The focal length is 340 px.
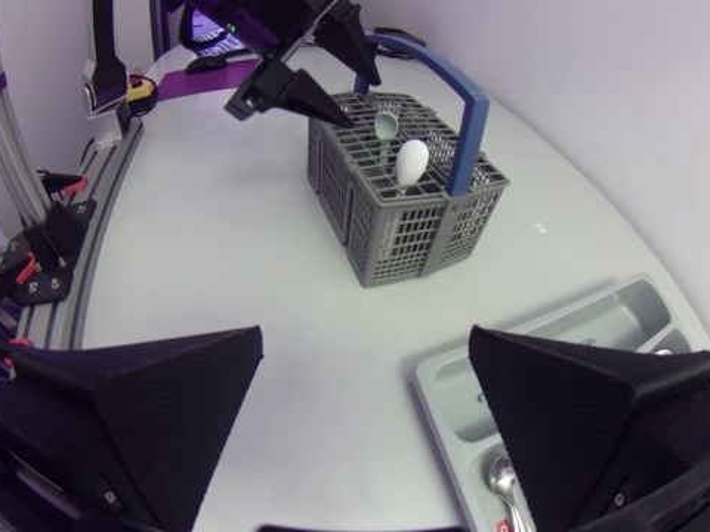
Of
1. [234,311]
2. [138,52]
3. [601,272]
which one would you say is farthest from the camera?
[138,52]

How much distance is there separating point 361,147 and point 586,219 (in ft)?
1.419

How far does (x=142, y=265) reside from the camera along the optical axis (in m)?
0.340

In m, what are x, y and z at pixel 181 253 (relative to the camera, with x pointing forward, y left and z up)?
(0.357, 0.204, 0.013)

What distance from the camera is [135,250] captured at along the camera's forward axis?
1.155ft

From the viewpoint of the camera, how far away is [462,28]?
837 mm

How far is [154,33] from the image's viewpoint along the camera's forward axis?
6.628 feet

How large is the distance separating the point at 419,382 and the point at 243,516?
0.183 m

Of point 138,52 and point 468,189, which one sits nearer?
point 468,189

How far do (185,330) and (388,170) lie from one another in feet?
0.810

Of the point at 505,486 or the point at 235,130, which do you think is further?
the point at 235,130

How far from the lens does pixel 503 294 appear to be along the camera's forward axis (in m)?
0.363

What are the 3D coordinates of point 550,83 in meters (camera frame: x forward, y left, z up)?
(0.608, -0.460, 0.427)

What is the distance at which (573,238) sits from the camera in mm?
443

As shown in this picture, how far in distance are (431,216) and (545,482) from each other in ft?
0.835

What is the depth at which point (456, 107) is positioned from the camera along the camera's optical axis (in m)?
0.713

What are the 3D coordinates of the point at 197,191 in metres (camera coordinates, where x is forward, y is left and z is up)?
(0.431, 0.224, 0.103)

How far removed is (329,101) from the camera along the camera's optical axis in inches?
9.84

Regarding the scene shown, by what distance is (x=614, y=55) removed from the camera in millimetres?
418

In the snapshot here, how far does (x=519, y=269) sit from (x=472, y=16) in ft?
2.856

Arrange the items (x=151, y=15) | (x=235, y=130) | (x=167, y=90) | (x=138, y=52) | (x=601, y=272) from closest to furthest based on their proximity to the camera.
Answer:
(x=601, y=272) < (x=235, y=130) < (x=167, y=90) < (x=151, y=15) < (x=138, y=52)

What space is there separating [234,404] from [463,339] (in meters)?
0.279

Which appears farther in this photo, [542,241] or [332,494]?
[542,241]
